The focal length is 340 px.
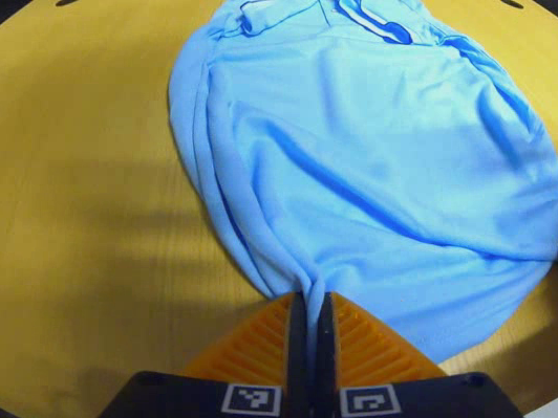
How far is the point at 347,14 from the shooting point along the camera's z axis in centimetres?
30.4

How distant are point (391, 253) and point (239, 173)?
9.3 centimetres

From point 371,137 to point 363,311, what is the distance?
0.419 feet

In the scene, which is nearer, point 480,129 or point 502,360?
point 502,360

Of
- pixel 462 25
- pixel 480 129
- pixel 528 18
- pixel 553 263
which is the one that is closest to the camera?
pixel 553 263

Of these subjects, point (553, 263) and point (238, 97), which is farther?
point (238, 97)

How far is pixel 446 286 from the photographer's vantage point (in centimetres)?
15.5

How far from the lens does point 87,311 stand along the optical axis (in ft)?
0.489

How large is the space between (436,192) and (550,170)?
99mm

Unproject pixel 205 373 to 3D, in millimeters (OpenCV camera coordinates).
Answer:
(-24, 58, 91)

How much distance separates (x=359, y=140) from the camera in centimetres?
20.5

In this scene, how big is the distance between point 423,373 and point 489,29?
465 mm

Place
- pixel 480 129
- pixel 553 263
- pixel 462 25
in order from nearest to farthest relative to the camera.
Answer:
pixel 553 263
pixel 480 129
pixel 462 25

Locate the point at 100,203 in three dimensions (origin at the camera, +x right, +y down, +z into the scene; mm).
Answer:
(-108, 1, 186)

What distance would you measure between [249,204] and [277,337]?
0.269ft

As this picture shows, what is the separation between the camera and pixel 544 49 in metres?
0.307

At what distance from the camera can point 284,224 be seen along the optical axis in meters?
0.169

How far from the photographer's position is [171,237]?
17.5 centimetres

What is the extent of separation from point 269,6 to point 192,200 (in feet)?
0.833

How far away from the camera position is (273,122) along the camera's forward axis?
0.663ft

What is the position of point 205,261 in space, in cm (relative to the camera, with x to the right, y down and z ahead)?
(-3.7, 3.1, 16.8)

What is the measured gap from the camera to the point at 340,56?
256 millimetres
